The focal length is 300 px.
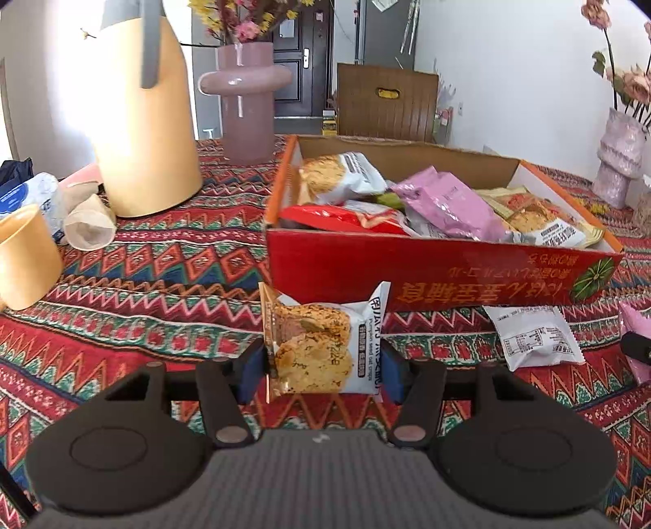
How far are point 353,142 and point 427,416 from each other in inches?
13.65

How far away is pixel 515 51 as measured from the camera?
910 millimetres

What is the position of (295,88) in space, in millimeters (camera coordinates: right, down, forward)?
(-408, -2763, 4010)

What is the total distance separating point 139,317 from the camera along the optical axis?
7.98 inches

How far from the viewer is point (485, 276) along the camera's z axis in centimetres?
19.1

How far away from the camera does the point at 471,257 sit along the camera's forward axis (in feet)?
0.588

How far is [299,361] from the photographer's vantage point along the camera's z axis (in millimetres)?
127

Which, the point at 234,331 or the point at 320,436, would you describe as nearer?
the point at 320,436

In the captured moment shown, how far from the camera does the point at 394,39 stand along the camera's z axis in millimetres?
2220

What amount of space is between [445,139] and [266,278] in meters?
2.077

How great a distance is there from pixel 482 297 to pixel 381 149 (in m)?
0.233

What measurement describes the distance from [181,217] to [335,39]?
183.23 inches

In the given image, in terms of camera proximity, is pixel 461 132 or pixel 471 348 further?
pixel 461 132

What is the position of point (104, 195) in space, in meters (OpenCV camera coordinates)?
(-0.354, -0.123, 0.391)

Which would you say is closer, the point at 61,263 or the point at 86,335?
the point at 86,335

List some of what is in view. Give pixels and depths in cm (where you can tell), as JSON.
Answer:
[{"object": "red cardboard box", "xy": [427, 277], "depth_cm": 19.2}, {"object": "mauve vase", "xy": [244, 106], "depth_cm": 40.1}, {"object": "tall yellow jug", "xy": [143, 110], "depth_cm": 25.3}, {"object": "white packet", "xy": [535, 338], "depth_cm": 17.2}, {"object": "cookie packet", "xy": [322, 346], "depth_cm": 12.8}, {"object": "yellow cup", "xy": [20, 256]}]

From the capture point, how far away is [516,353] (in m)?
0.172

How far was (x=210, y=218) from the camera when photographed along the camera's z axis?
325 mm
